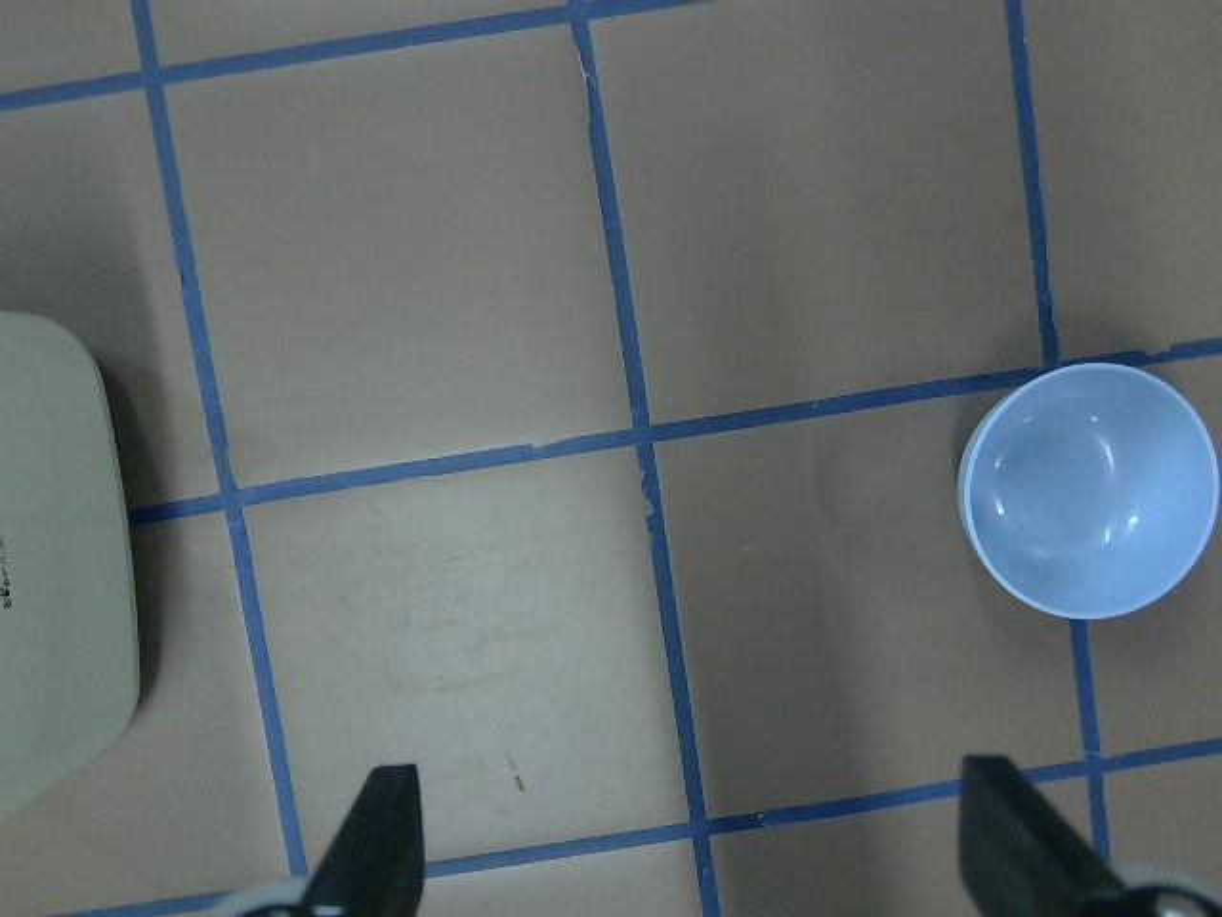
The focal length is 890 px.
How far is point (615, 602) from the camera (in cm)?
52.8
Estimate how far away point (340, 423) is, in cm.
51.1
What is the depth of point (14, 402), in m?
0.418
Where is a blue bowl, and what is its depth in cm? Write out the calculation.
Pixel: (1089, 472)
Opposite edges: (1028, 385), (1156, 598)
Apparent span = √((1156 − 1028)² + (598 − 385)²) = 249 px
Actual span ≈ 13.8 cm
Distance from the camera = focal length × actual span / apparent span = 890 × 13.8 / 249 = 49.3 cm
